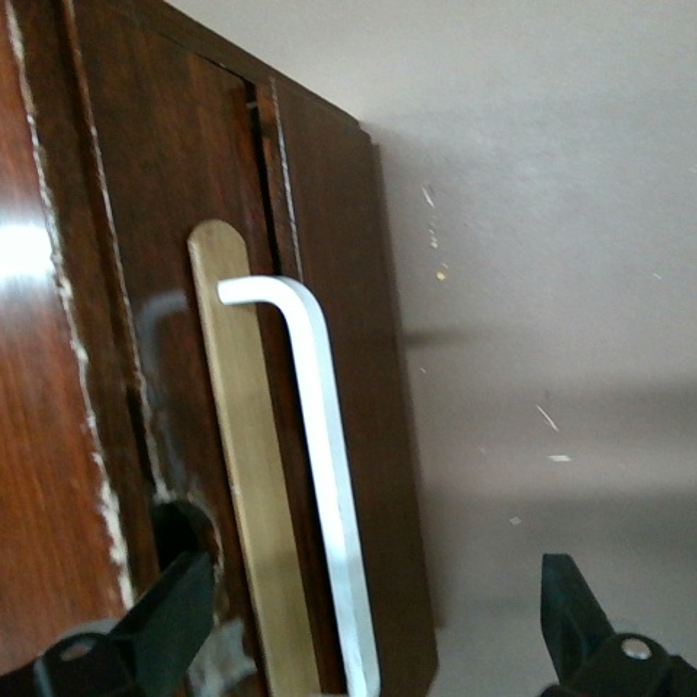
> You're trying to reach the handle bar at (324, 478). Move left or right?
left
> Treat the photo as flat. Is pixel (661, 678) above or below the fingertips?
Below
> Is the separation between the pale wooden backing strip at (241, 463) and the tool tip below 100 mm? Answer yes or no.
Yes
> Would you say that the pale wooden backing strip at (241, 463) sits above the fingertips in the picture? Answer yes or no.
Yes
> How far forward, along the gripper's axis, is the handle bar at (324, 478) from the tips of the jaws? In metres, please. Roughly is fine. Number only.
0.02
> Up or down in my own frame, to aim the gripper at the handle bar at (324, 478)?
up
